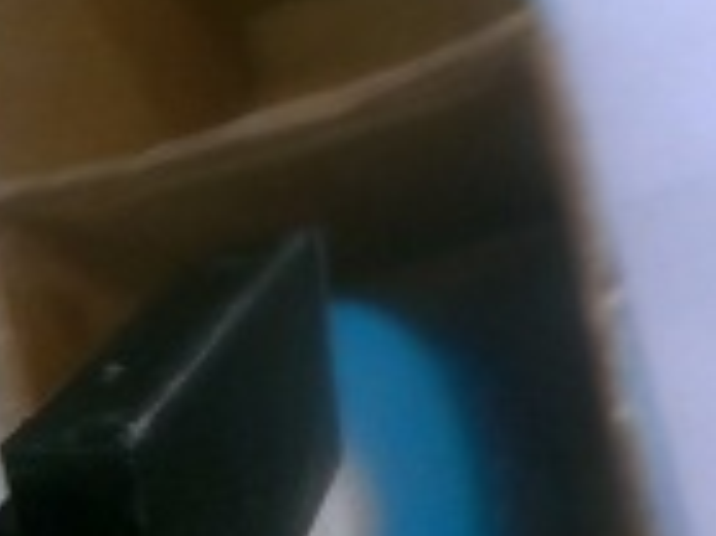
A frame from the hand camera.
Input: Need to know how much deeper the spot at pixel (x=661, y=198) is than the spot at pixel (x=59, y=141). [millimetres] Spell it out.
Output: ninety-seven millimetres
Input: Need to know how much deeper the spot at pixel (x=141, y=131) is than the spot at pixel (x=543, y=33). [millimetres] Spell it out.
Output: ninety-one millimetres
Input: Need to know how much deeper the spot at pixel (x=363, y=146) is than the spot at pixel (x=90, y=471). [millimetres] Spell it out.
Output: one hundred twenty-seven millimetres
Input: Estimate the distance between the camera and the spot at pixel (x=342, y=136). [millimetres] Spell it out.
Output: one hundred ninety-three millimetres
